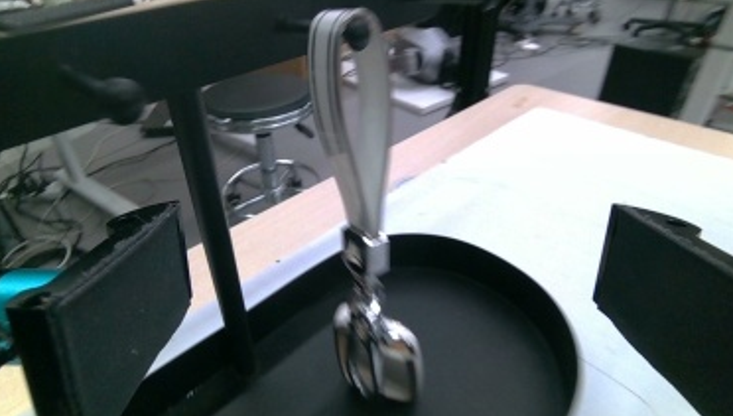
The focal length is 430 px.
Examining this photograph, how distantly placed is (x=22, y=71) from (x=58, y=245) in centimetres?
156.9

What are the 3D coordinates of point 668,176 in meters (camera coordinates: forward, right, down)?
(0.404, 0.279, -0.029)

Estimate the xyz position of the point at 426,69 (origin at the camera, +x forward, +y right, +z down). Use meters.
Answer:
(2.259, 0.315, -0.731)

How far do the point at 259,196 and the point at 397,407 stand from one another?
1.196 meters

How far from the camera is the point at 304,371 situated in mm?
242

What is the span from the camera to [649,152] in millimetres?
441

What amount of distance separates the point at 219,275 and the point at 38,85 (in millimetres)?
106

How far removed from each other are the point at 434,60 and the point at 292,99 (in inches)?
52.58

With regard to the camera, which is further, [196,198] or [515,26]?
[515,26]

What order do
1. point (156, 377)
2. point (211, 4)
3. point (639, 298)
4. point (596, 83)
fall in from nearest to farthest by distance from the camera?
1. point (639, 298)
2. point (211, 4)
3. point (156, 377)
4. point (596, 83)

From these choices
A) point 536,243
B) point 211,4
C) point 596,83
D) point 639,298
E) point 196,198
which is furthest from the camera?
point 596,83

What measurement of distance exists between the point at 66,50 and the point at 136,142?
2.149 m

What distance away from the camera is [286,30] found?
141 millimetres

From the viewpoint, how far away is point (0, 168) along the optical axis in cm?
166.1

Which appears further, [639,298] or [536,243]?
[536,243]

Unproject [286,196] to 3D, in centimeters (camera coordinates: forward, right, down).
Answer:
(143.3, -27.1, -4.0)

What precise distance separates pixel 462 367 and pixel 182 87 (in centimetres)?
20.4

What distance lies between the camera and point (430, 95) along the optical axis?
2.193 m

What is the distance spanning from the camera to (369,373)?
8.34 inches

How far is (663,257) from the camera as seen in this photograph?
0.079m

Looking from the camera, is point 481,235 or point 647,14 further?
point 647,14

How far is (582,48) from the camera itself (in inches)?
118.64

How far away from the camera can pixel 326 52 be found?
0.103 m
